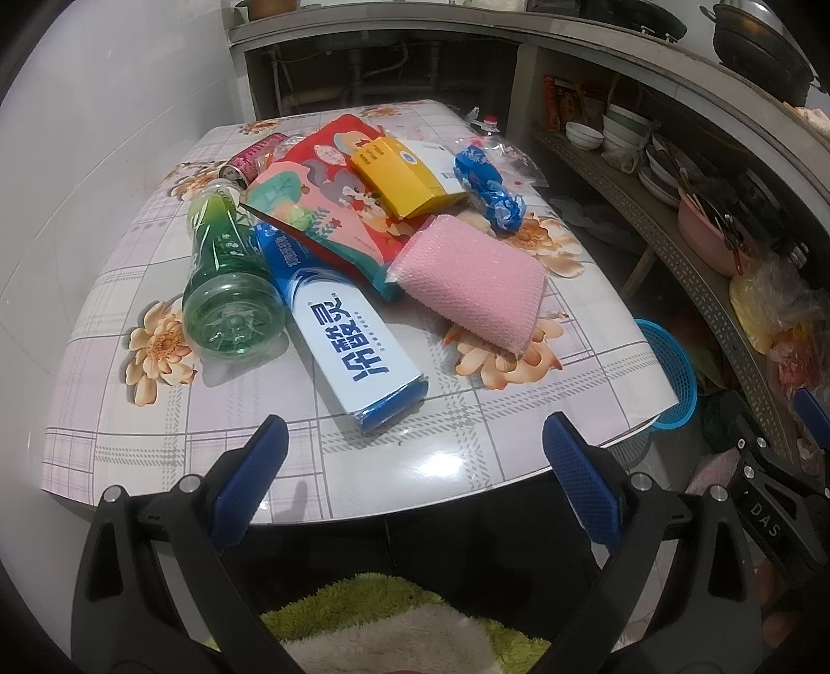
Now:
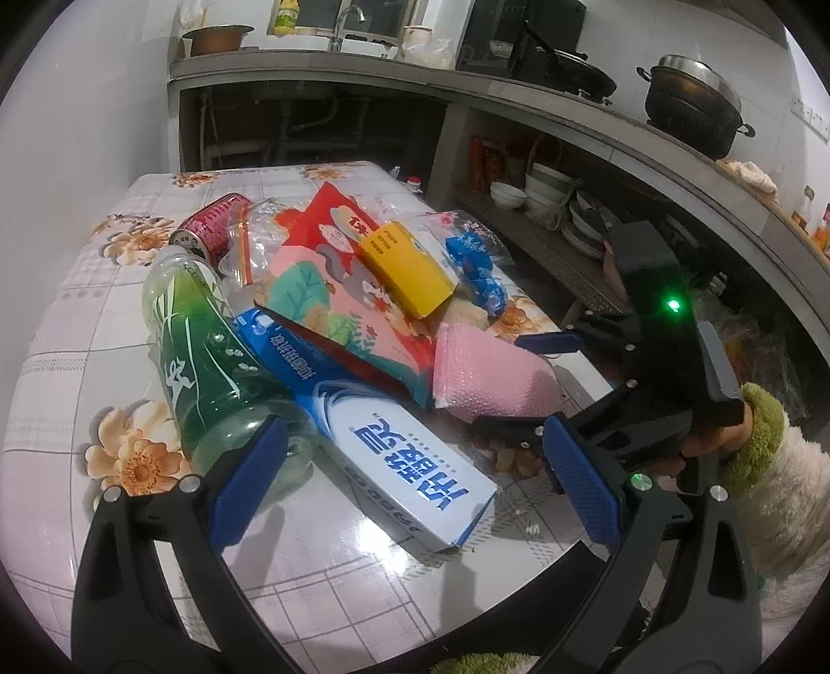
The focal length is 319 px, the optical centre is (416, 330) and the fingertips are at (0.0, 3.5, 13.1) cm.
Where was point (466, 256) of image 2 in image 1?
[472, 169]
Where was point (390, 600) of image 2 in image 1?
[306, 465]
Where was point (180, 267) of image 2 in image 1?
[213, 191]
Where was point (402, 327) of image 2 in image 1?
[379, 225]
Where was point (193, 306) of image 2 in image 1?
[215, 217]
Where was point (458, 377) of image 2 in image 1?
[411, 260]
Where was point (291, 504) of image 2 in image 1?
[260, 370]
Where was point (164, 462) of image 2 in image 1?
[184, 338]
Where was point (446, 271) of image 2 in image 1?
[442, 180]
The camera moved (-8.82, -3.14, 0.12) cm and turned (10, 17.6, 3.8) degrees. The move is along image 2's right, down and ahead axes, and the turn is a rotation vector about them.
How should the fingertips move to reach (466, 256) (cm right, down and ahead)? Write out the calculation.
In image 1: (472, 169)
Lens distortion: large, but it mostly cancels out here
With the camera's turn undone = (472, 169) rotated by (-10, -17.6, -3.8) degrees = (364, 234)
Shift in x = 364 - 466 = -102 px
Pixels from centre = 364 - 416 = -52 px
Depth = (focal length * move right - pixels from centre * move ahead) / shift = (319 * (-8.82) - (-52) * 0.12) / (-102) = (-2813.58 - (-6.24)) / (-102) = -2807.34 / (-102) = 27.5 cm
Right of the camera: about 4.4 cm
Down from the camera: about -6.5 cm
From the fingertips = (right, down, depth) - fingertips = (4.4, -6.5, 27.5) - (0.0, 3.5, 13.1) = (4.4, -10.0, 14.4) cm
Between the fingers? no
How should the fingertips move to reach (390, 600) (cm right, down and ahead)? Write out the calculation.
In image 1: (306, 465)
Lens distortion: large, but it mostly cancels out here
With the camera's turn undone = (306, 465) rotated by (-10, -17.6, -3.8) degrees = (172, 585)
Shift in x = 172 - 390 = -218 px
Pixels from centre = 172 - 416 = -244 px
Depth = (focal length * move right - pixels from centre * move ahead) / shift = (319 * (-8.82) - (-244) * 0.12) / (-218) = (-2813.58 - (-29.28)) / (-218) = -2784.3 / (-218) = 12.8 cm
Right of the camera: about -1.4 cm
Down from the camera: about 14.9 cm
From the fingertips = (right, down, depth) - fingertips = (-1.4, 14.9, 12.8) - (0.0, 3.5, 13.1) = (-1.4, 11.4, -0.3) cm
Between the fingers? no
